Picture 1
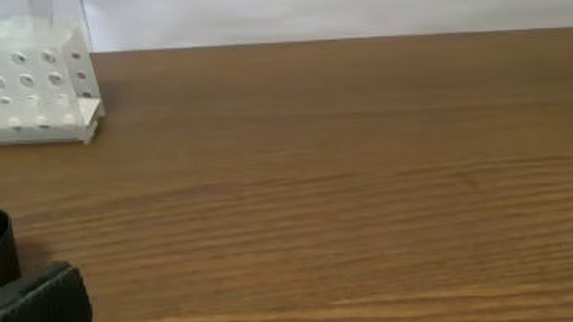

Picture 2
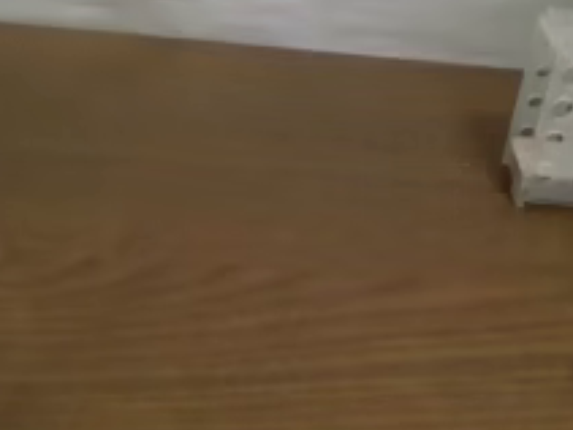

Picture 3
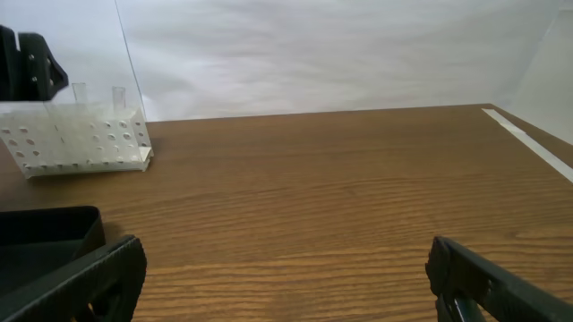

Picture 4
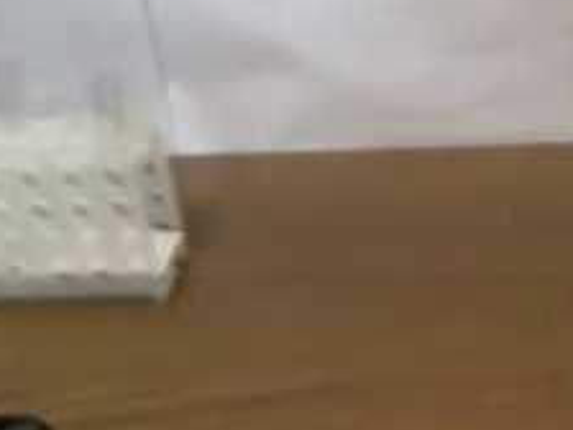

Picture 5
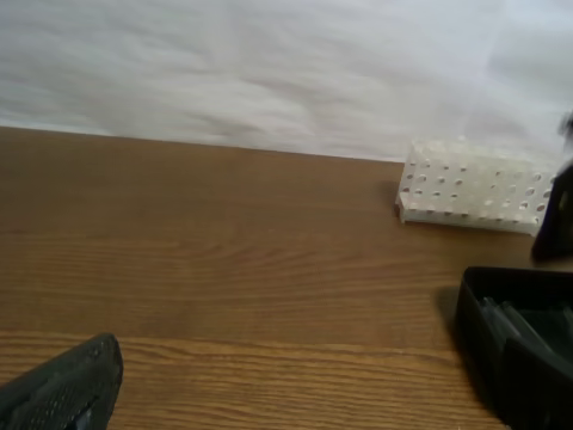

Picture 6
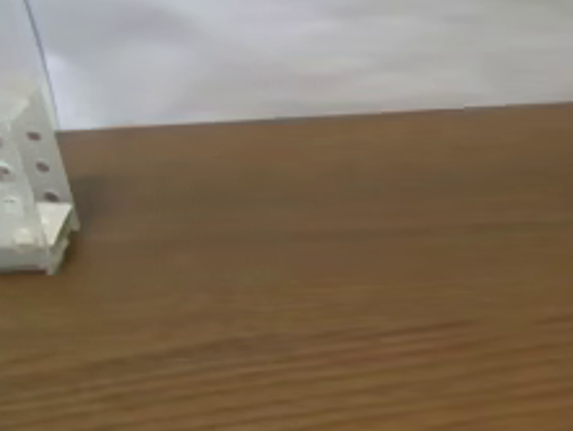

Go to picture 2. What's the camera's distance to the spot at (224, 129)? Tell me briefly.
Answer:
About 520 millimeters from the camera.
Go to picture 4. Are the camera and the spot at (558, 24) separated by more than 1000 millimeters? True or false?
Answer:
false
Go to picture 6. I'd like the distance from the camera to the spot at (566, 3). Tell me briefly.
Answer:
Roughly 584 millimeters from the viewpoint.
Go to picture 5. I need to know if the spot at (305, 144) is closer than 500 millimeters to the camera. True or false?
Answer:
false
